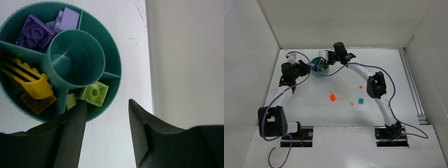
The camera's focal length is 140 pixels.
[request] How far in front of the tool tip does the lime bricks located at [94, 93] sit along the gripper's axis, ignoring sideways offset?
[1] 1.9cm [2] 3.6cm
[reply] 2
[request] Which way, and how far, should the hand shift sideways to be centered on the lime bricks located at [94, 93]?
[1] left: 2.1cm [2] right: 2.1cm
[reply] 1
